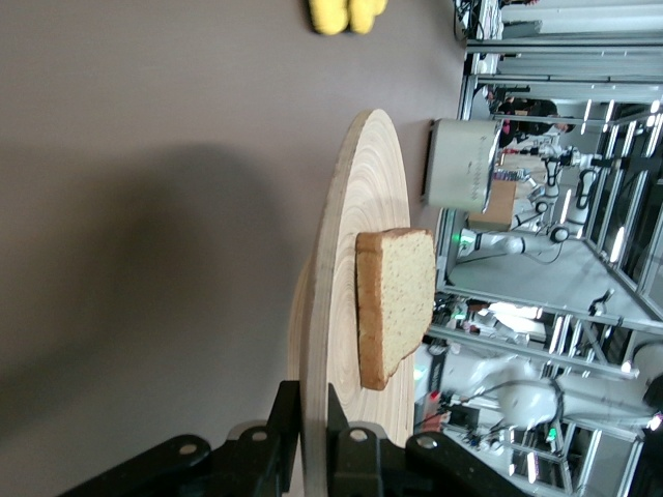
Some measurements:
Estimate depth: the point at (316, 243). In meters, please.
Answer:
Approx. 0.16 meters
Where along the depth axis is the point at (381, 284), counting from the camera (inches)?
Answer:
Approx. 11 inches
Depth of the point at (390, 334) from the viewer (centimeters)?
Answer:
Approx. 29 centimeters
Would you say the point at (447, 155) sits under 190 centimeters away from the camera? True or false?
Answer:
True
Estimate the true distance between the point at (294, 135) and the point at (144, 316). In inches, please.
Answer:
Approx. 9 inches
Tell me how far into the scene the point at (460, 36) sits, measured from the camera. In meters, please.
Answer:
Approx. 1.32 meters
